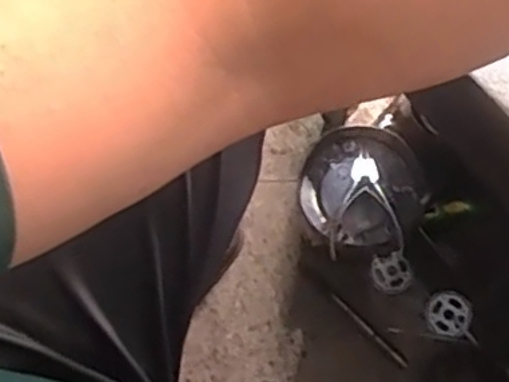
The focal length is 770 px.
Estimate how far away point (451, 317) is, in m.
0.88
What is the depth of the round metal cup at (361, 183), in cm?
79.0
